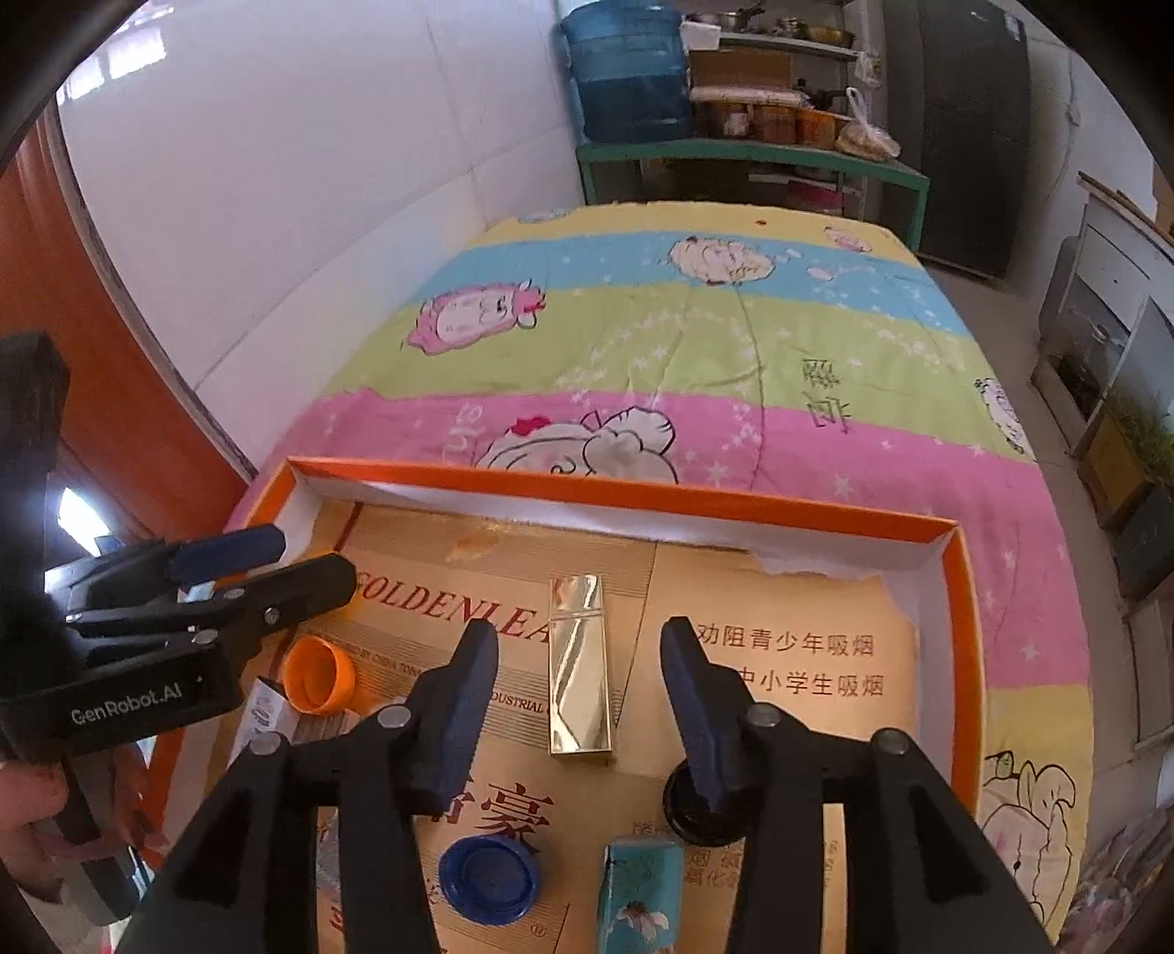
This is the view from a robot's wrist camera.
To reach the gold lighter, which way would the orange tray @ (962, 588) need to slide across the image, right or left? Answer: left
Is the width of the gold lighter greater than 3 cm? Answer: No
